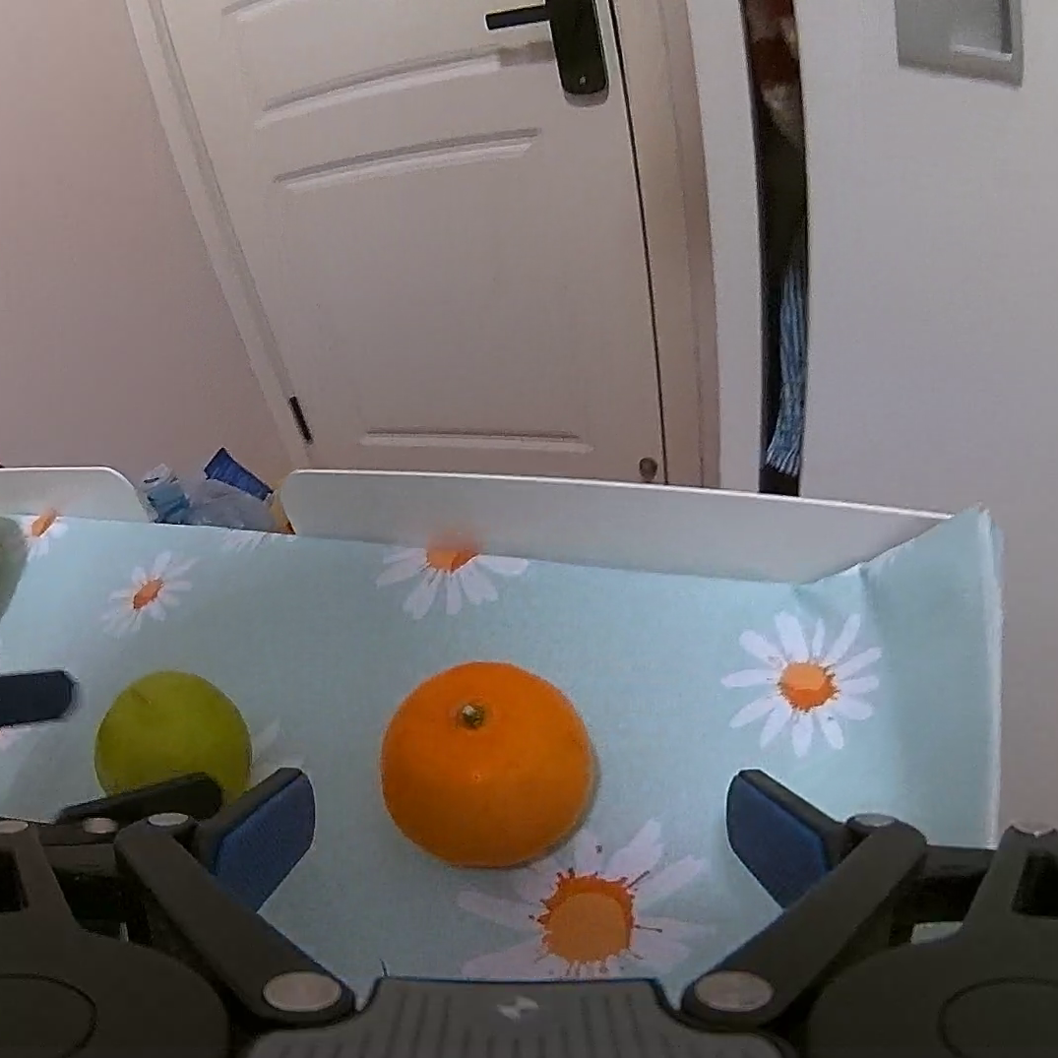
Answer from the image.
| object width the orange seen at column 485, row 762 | 5.7 centimeters |
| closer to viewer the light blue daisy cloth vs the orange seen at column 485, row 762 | the orange |
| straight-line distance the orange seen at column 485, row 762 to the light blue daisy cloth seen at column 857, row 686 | 12.0 centimeters |
